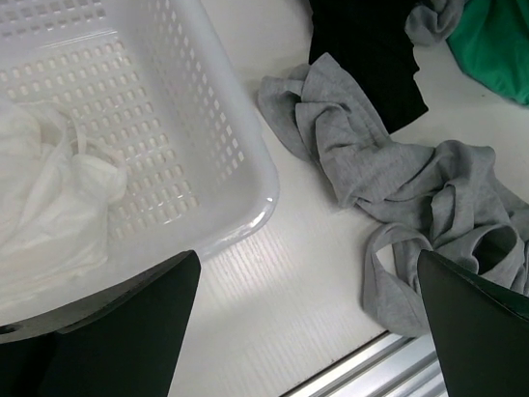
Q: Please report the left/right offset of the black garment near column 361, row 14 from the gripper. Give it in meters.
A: Something like 0.051 m to the right.
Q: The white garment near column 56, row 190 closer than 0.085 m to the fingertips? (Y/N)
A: N.
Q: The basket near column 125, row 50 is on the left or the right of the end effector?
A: I'd say left.
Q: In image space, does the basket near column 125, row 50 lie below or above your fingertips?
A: In the picture, the basket near column 125, row 50 is above the fingertips.
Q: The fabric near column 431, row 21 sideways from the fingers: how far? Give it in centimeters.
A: 13.7 cm to the right, roughly.
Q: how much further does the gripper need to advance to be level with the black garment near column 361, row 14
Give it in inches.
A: Roughly 12.4 in ahead of the tips.
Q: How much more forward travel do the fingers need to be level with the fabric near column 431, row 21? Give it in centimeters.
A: Approx. 35.7 cm.
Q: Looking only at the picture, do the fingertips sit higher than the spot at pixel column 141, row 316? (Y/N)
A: Y.
